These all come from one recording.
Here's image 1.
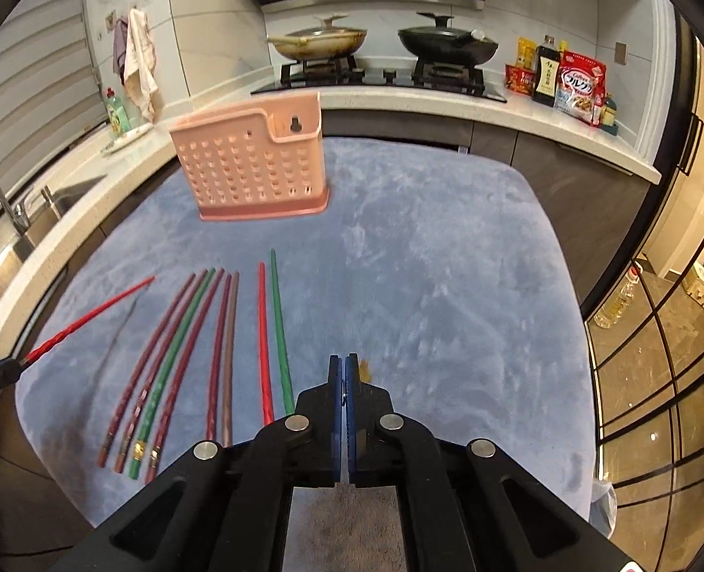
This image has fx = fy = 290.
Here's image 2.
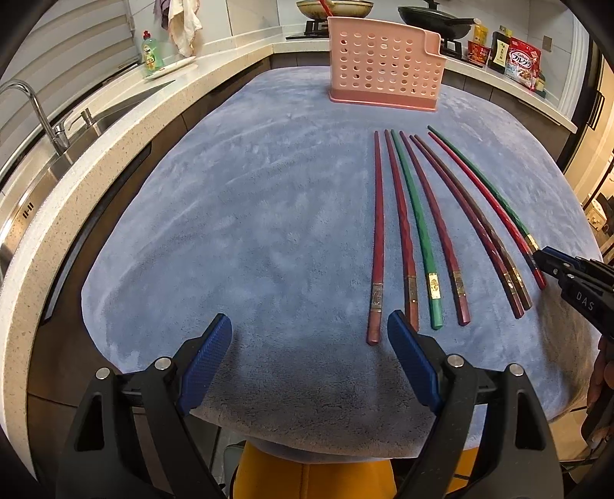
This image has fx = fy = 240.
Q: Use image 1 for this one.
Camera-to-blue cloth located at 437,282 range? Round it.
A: 28 cm.
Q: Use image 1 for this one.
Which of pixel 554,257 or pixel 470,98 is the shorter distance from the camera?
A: Pixel 554,257.
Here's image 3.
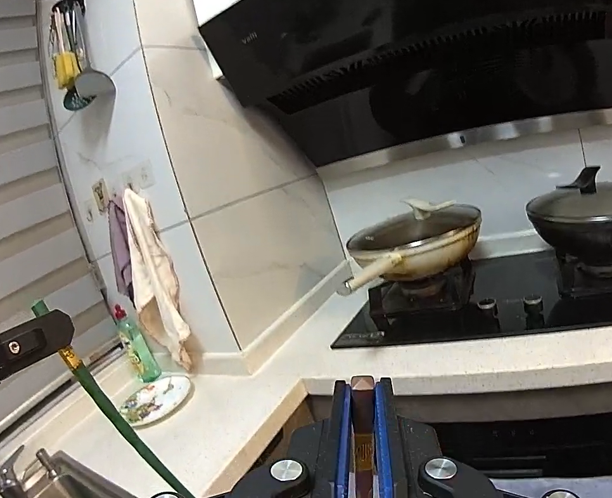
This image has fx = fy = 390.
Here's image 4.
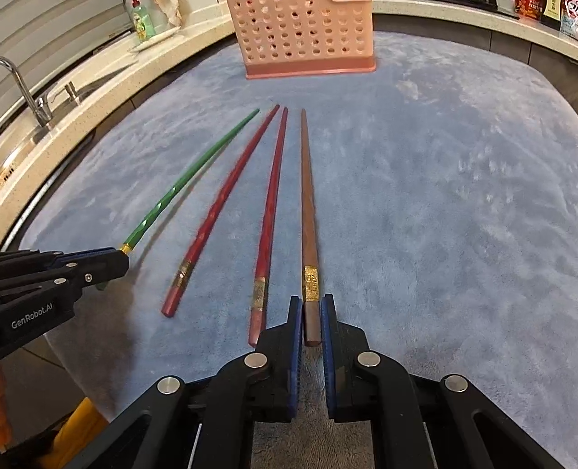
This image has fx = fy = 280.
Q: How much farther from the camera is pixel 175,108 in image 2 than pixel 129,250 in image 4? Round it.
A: 11 cm.
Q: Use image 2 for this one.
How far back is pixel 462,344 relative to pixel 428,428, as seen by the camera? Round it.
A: 3 cm.
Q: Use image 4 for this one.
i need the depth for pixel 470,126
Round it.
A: 21 cm.
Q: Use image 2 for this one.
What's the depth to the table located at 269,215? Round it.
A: 19 cm.
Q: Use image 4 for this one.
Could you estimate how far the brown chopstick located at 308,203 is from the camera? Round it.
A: 19 cm.
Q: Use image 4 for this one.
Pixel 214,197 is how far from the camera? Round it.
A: 22 cm.
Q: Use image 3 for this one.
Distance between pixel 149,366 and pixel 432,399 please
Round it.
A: 73 cm.
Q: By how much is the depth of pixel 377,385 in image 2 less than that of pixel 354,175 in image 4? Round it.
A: 8 cm.
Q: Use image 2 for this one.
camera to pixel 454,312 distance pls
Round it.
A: 14 cm.
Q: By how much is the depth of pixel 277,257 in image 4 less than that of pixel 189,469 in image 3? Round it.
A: 38 cm.
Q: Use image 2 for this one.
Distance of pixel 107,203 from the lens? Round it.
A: 22 cm.
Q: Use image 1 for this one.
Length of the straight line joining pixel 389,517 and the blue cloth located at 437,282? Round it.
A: 21 cm.
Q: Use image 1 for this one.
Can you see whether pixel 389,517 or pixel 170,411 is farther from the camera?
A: Pixel 170,411.
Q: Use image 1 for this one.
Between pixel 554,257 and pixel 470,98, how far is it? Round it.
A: 53 cm.
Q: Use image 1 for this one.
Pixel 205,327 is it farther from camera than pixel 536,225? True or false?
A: False.
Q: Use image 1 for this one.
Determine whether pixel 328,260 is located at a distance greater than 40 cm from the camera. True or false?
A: False.
